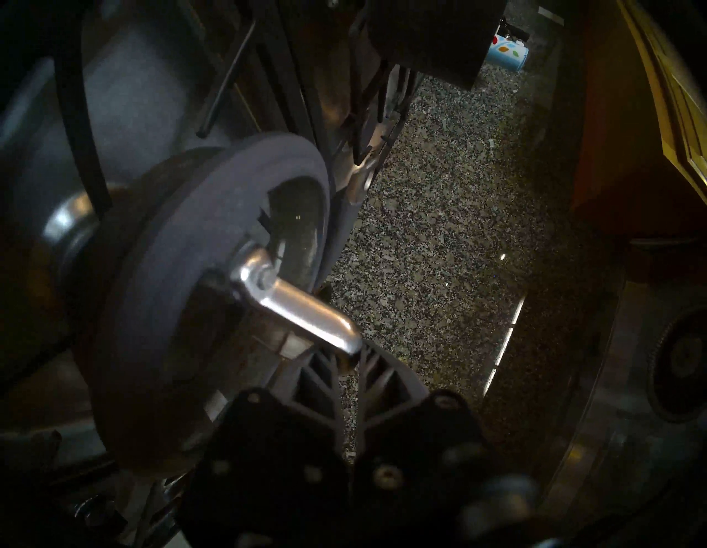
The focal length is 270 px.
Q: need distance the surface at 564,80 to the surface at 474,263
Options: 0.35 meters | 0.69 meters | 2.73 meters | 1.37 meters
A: 0.69 meters
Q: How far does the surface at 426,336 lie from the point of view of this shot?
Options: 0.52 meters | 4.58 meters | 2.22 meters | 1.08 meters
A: 0.52 meters
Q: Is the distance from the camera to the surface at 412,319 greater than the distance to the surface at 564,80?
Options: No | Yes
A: No
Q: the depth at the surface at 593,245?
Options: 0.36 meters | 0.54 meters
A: 0.54 meters
